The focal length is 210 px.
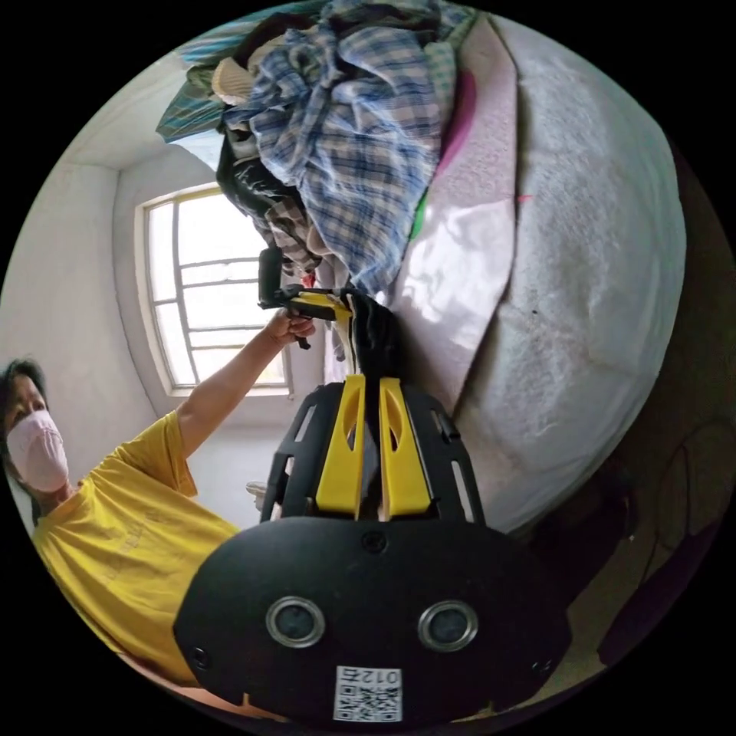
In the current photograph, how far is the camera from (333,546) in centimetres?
4.2

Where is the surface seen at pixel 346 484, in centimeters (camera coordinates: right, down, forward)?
(-0.7, 3.5, 6.4)

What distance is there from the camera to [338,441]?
0.08m

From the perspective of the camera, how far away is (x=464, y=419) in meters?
0.13

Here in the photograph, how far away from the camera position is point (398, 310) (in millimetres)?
227

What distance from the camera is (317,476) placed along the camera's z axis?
66mm

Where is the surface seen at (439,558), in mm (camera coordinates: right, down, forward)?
(17, 44, 39)

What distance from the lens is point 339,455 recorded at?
0.07m

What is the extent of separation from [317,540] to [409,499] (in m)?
0.03

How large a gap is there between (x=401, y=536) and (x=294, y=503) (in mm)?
34

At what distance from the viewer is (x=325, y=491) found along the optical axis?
61 millimetres

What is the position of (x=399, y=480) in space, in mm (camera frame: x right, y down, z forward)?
(10, 35, 66)

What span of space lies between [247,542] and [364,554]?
0.03 metres

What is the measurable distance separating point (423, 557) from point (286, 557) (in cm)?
3.3

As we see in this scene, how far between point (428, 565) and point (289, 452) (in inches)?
2.29

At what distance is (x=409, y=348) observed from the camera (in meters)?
0.20

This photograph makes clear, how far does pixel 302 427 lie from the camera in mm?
84

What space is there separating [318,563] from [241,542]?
2.1 cm
